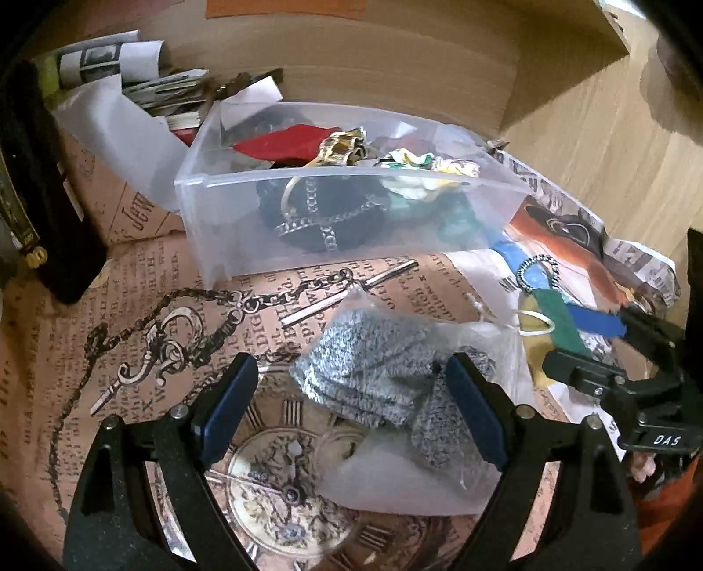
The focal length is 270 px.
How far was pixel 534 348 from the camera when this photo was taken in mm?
132

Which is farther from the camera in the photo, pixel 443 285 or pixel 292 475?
pixel 443 285

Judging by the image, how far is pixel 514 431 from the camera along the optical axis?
6.1 cm

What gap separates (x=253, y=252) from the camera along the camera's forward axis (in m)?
0.15

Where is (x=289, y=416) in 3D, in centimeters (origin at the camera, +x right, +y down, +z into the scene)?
(-2.9, 6.2, 11.4)

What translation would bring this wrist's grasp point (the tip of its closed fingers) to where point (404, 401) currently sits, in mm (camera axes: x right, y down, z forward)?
(21, 12, -30)

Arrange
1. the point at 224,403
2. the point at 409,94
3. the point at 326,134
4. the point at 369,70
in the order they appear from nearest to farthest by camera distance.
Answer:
the point at 224,403
the point at 326,134
the point at 369,70
the point at 409,94

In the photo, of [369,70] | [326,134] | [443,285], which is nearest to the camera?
[326,134]

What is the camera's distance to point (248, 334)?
0.14m

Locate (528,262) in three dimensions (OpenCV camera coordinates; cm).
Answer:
(17.0, -2.2, 22.0)

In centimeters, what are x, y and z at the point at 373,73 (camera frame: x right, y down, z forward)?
(3.1, -29.9, 29.7)

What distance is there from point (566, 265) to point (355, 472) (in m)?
0.29

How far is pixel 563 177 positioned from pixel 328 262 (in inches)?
16.93

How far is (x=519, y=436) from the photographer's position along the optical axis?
0.06 metres

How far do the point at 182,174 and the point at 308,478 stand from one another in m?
0.15

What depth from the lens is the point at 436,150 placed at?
0.936ft

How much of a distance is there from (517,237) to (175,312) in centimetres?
32.6

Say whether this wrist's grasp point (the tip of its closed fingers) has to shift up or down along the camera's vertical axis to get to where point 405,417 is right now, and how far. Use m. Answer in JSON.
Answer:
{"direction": "down", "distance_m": 0.018}

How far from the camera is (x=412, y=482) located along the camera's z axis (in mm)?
81

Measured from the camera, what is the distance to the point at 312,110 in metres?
0.23

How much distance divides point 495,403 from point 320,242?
131 mm

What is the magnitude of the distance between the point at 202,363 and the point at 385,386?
3.79 inches

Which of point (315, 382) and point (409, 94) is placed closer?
point (315, 382)

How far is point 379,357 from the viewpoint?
111mm

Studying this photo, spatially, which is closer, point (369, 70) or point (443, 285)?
point (443, 285)

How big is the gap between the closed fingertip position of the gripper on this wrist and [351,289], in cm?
5.3

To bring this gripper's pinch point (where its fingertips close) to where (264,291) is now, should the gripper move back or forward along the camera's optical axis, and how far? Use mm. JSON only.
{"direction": "forward", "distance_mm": 31}
